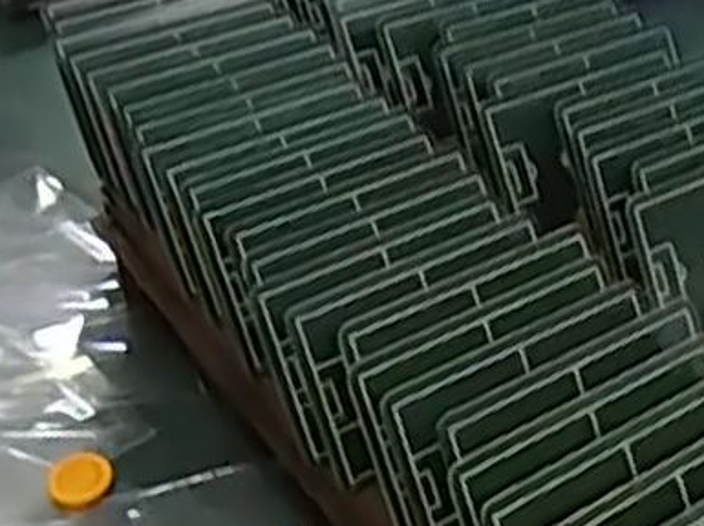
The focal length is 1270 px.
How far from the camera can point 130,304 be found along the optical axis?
520mm

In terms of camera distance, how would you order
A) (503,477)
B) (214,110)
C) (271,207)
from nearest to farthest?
(503,477), (271,207), (214,110)

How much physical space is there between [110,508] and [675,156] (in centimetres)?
22.1

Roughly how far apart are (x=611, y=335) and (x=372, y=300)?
65 millimetres

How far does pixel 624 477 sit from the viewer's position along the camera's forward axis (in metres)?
0.29

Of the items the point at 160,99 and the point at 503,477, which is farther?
the point at 160,99

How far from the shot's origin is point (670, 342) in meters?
0.32

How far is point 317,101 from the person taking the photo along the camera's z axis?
1.388ft

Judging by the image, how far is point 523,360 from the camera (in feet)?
1.05

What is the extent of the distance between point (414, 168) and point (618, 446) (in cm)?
12.6

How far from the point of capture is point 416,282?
1.145 ft

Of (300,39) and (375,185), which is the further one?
(300,39)

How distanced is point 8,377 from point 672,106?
263 millimetres

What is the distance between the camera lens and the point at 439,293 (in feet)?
1.14

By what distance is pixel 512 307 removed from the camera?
0.34 meters

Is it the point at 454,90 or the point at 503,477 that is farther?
the point at 454,90

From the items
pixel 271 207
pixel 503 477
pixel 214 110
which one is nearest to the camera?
pixel 503 477

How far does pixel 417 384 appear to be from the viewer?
32.2cm

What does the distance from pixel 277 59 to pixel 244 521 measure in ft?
0.53

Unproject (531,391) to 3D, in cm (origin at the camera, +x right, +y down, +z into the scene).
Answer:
(4.4, 3.2, 31.2)

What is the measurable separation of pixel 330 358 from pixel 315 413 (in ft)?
0.05

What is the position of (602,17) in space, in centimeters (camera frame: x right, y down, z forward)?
(9.3, -9.1, 46.2)

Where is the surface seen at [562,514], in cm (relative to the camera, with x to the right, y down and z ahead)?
(4.7, 5.7, 28.4)
